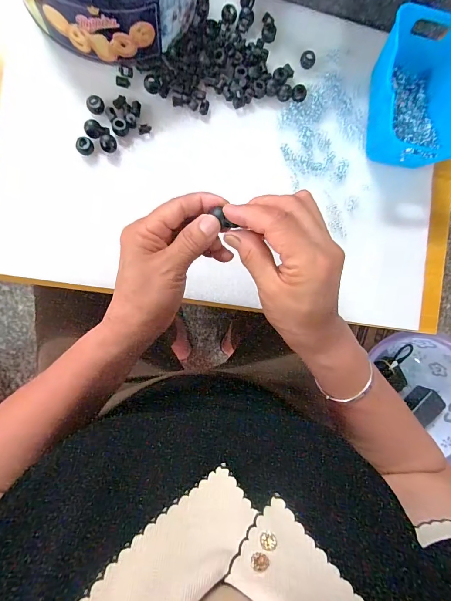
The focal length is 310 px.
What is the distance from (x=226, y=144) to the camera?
1.244ft

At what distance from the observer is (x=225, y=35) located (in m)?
0.37

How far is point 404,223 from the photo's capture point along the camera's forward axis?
39.1cm

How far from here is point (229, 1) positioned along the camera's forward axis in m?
0.37

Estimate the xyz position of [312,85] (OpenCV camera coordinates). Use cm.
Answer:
(10.6, -25.9, 38.6)

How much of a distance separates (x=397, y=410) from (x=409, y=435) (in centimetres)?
2.5

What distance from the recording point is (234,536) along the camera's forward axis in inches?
6.65

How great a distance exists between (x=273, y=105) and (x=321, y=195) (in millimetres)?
119

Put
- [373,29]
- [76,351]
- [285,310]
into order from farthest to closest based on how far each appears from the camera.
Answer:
1. [373,29]
2. [76,351]
3. [285,310]

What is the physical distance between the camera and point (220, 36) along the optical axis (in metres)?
0.37

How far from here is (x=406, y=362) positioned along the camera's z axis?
0.70 meters

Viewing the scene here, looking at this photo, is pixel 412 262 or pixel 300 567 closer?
pixel 300 567

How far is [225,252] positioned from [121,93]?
226 millimetres

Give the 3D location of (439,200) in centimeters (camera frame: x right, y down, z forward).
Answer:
(29.1, -13.5, 42.1)

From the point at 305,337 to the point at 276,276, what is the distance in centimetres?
5.2

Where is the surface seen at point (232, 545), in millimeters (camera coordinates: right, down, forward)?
(4, 136, 165)

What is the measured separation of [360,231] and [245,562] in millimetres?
361

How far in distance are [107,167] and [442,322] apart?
1.04m

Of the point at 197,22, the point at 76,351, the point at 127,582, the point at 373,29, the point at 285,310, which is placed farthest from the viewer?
the point at 373,29

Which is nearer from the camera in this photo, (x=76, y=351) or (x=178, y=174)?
(x=76, y=351)

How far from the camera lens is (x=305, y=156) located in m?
0.38

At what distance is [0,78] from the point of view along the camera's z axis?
344 mm

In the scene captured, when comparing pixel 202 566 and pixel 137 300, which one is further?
pixel 137 300
